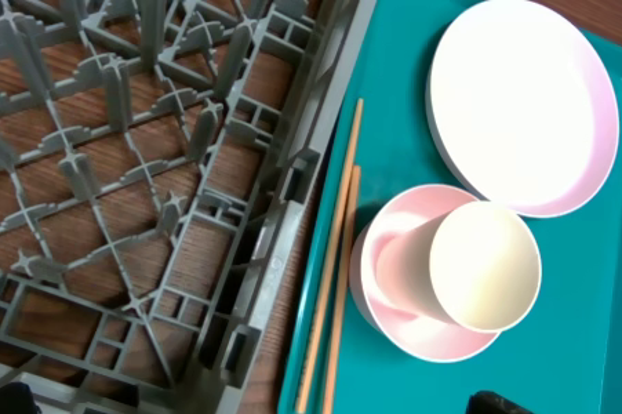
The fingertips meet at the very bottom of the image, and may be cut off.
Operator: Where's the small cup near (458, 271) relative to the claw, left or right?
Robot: right
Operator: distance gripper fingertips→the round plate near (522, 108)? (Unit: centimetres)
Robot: 39.9
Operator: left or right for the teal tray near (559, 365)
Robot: right
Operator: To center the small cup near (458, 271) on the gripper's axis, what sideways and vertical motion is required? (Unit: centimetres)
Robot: 12.0 right; 5.3 down
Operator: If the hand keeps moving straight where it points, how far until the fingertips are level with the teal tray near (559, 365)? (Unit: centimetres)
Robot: 22.2
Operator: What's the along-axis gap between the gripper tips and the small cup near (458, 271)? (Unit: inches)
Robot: 6.2
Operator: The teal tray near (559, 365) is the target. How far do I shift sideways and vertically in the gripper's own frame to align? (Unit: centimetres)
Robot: 25.7 right; 17.8 down
